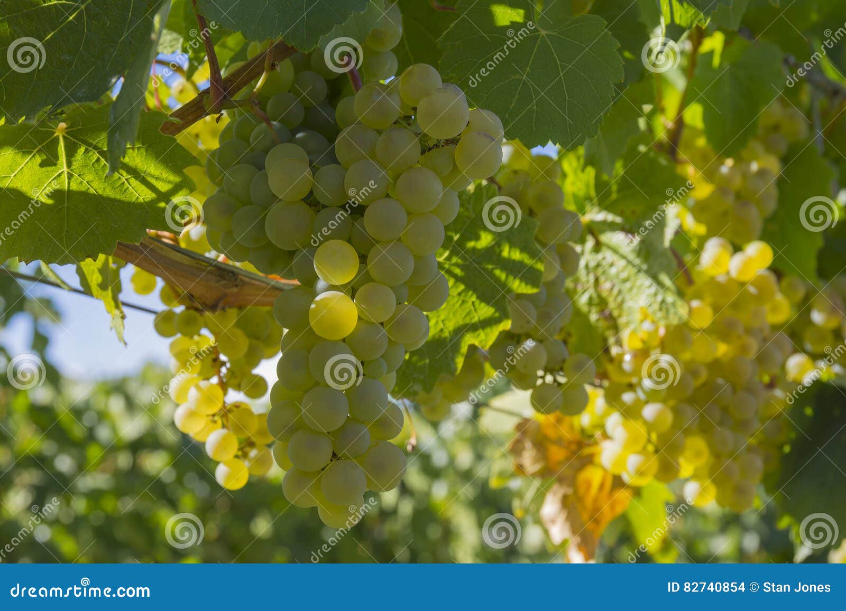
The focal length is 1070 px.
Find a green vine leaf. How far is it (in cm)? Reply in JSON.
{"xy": [476, 285], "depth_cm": 40.3}
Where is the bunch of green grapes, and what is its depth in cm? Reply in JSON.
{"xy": [347, 254], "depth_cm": 31.7}
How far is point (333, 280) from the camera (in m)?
0.32
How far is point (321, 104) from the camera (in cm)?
35.9
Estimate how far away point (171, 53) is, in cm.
45.2
